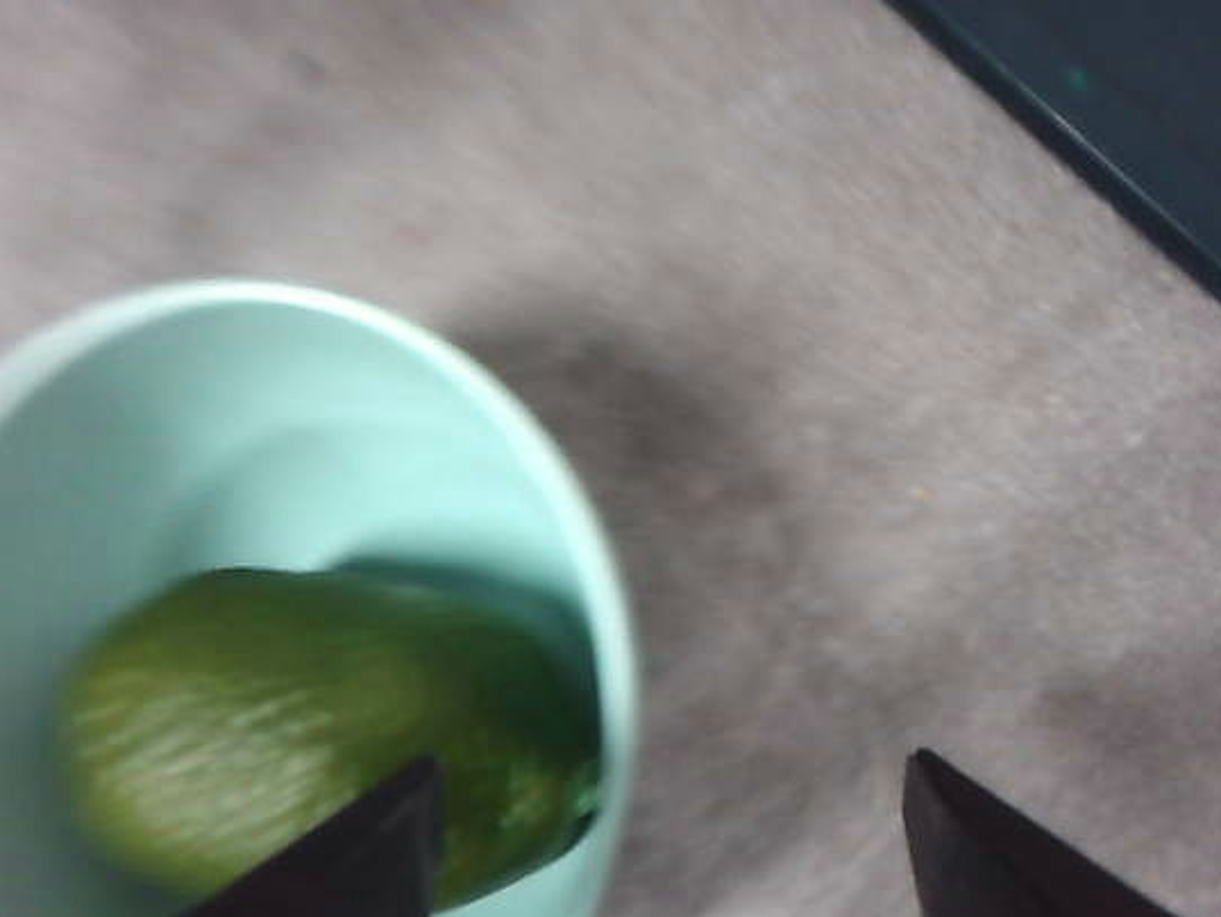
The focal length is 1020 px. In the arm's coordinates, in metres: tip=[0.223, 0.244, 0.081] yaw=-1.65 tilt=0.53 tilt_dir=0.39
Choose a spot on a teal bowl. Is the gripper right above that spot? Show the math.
Teal bowl: at (184, 430)
Where the gripper would land: (755, 742)
Gap right in the image ≈ -0.088 m
Gap up in the image ≈ 0.050 m
Image right, in the arm's axes = (cos(yaw), sin(yaw)) = (cos(-1.65), sin(-1.65)) = (-0.079, -0.997)
Image up, in the arm's axes = (-sin(yaw), cos(yaw)) = (0.997, -0.079)
Move = gap right · image right + gap up · image up = -0.088 · (-0.079, -0.997) + 0.050 · (0.997, -0.079) = (0.057, 0.084) m
Target = tip + move = (0.223, 0.244) + (0.057, 0.084) = (0.280, 0.328) m
Length of the move = √(0.057² + 0.084²) = 0.102 m
Lined up (within 0.02 m)? 0.102 ≥ 0.02, so no
